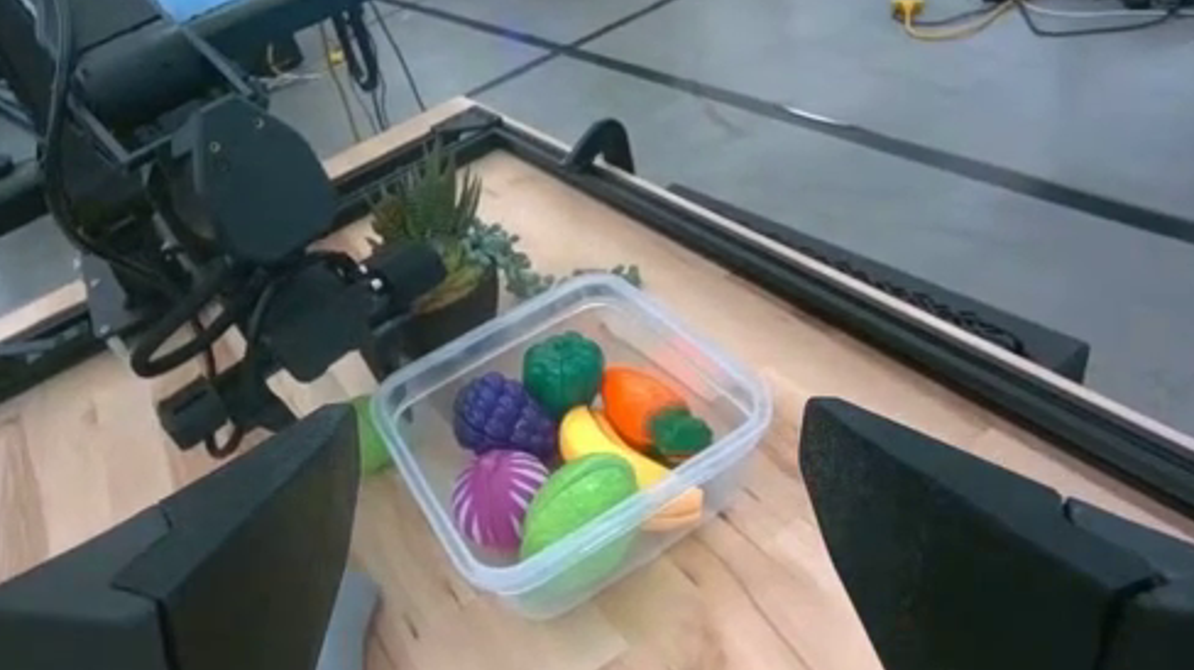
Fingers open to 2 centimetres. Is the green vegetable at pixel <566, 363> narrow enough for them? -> No.
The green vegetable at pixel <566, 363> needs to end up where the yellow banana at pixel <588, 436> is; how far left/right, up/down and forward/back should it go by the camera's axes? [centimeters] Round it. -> Right 1 centimetre, down 4 centimetres and back 3 centimetres.
